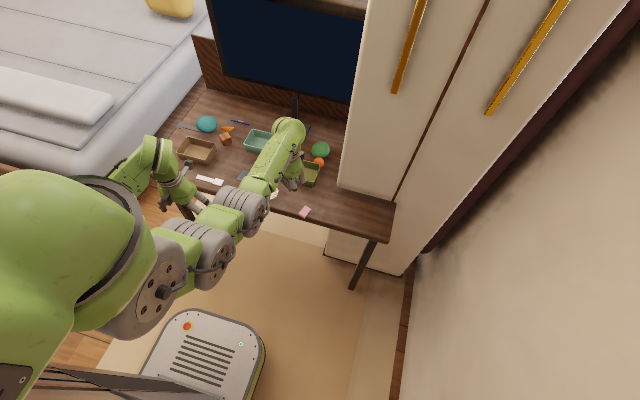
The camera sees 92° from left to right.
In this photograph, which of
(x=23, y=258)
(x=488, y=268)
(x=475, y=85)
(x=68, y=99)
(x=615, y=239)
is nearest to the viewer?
(x=23, y=258)

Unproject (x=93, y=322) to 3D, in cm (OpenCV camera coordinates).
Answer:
(-19.5, 10.6, 26.9)

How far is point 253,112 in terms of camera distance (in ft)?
4.75

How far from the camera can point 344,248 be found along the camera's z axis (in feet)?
5.59

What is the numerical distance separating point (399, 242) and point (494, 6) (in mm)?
1044

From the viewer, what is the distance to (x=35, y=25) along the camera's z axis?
2.09 metres

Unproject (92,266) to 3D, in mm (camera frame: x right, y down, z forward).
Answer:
(-176, 51, 241)

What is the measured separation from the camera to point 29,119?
5.406ft

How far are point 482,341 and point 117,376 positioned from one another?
1.03m

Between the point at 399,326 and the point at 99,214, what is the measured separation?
5.630 feet

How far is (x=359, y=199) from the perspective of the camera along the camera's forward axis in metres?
1.22

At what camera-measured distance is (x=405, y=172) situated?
1.06 meters

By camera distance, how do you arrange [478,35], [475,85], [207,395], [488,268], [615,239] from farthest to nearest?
[207,395] → [488,268] → [475,85] → [478,35] → [615,239]

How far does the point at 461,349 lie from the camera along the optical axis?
102.0cm

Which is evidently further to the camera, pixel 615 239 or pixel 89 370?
pixel 89 370

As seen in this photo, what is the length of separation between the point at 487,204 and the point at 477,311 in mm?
379

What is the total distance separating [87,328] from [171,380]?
4.081 feet

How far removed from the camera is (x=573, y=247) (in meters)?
0.65

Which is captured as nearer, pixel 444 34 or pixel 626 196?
pixel 626 196

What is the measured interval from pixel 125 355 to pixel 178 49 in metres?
1.86

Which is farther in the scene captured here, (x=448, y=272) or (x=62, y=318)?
(x=448, y=272)

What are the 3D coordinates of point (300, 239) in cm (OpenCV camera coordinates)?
(-12.0, 24.3, 192.4)

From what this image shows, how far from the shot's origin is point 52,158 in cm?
157.2
